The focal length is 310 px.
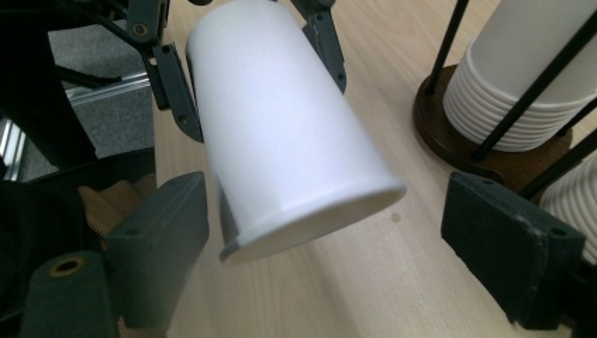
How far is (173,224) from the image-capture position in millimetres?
68

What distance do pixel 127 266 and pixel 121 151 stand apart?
114.0cm

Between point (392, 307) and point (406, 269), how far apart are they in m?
0.024

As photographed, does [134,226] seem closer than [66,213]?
Yes

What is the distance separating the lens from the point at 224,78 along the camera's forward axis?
4.21 inches

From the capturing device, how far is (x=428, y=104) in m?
0.231

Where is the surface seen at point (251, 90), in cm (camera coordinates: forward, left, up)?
(10.0, 1.5, 2.5)

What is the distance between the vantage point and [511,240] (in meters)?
0.066

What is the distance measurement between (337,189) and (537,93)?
0.138 metres

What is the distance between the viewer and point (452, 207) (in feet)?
0.278

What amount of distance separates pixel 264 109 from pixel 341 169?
3.2 centimetres

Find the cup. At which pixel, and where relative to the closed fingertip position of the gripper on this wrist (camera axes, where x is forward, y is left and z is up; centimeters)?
(282, 133), offset (-2.2, 1.3, 1.7)

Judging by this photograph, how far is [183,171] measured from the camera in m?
0.225

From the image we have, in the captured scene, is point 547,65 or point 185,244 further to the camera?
point 547,65

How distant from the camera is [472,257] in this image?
0.080 m

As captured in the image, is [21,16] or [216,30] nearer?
[216,30]

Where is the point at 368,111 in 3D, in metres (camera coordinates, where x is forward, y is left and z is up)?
(0.247, -0.057, 0.046)

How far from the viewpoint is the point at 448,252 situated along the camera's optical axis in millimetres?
184
